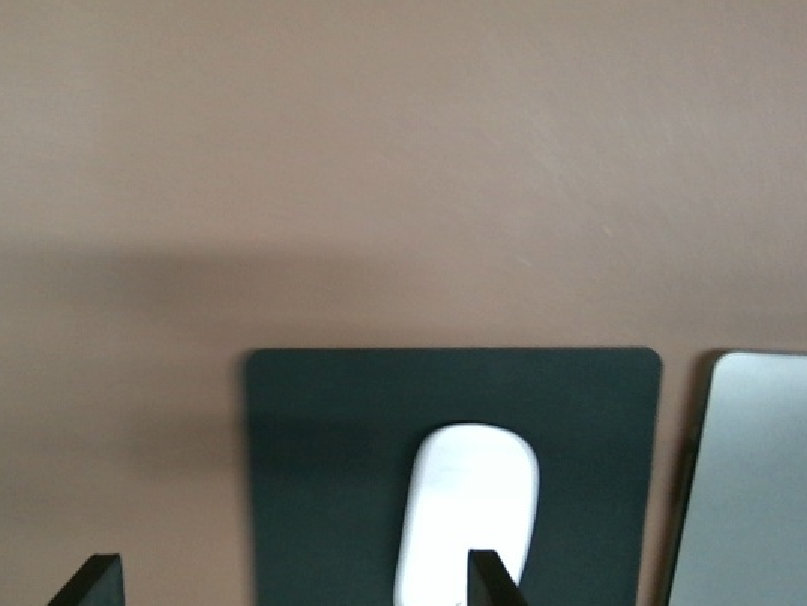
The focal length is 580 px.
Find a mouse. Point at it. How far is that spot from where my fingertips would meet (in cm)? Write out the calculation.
Where the fingertips would meet: pixel (298, 562), depth ≈ 16.4 cm
Mouse: pixel (474, 477), depth ≈ 29.1 cm
Ahead = object depth - fingertip depth = 29.1 - 16.4 = 12.7 cm
Right of the fingertips ≈ 8.0 cm
Down from the fingertips ≈ 0.5 cm
Distance = √(ahead² + right² + down²) = √(12.7² + 8.0² + 0.5²) = 15.0 cm
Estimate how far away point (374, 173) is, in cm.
27.0
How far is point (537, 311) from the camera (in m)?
0.281
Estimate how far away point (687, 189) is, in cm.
26.5
